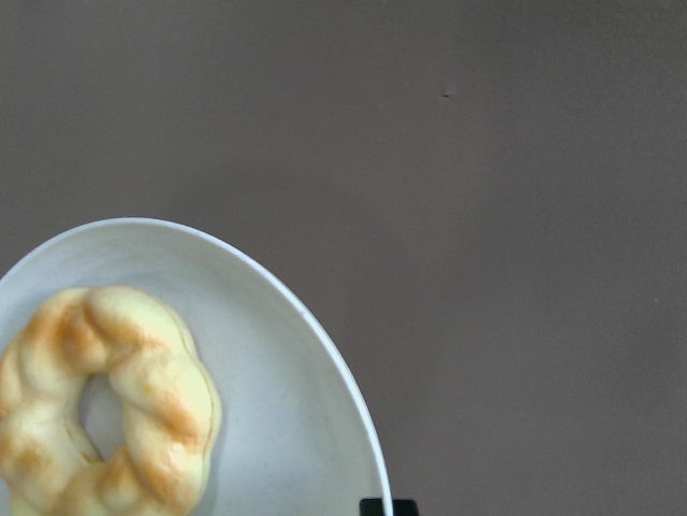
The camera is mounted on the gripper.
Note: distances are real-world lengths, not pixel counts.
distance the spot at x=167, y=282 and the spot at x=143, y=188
151 millimeters
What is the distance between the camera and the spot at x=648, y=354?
186 millimeters
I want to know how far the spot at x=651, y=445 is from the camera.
183 millimeters
